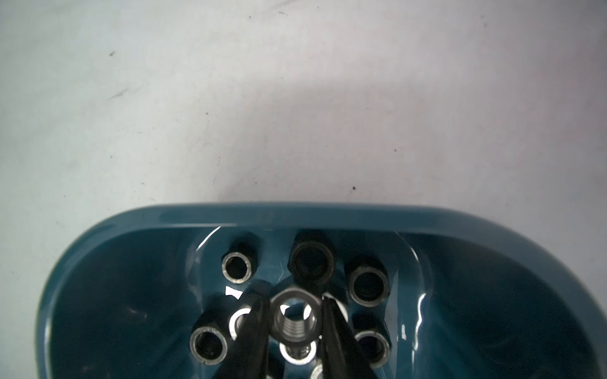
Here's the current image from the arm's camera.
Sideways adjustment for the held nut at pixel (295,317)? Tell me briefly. Around 0.2 cm to the left.
